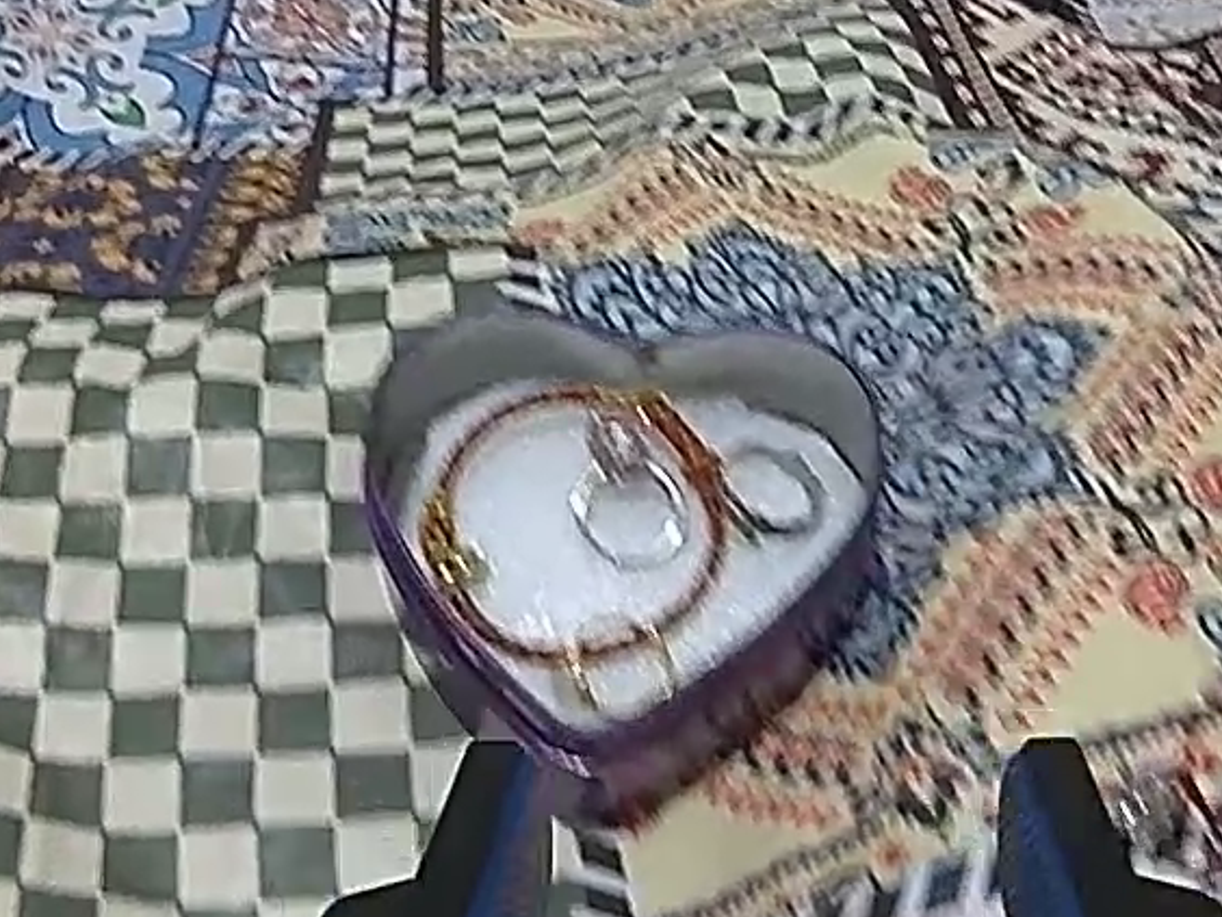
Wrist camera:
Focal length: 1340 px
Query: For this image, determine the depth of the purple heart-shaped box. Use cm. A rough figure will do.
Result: The depth is 22 centimeters.
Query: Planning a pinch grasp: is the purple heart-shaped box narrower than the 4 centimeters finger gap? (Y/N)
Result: N
